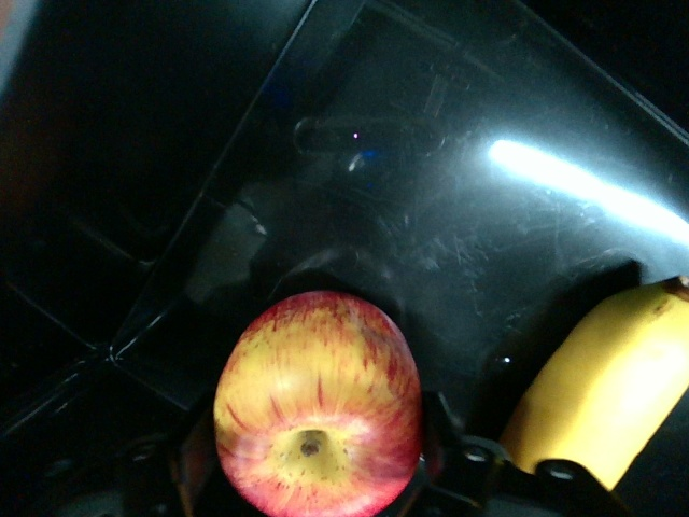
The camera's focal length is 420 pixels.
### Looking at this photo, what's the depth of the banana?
5.7 inches.

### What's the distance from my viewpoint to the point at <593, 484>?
3.9 inches.

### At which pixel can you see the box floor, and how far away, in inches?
<452, 248>, 6.6 inches

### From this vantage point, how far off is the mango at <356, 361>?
I'd need a view that shows the mango, and this one doesn't.

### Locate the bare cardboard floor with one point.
I don't see a bare cardboard floor.

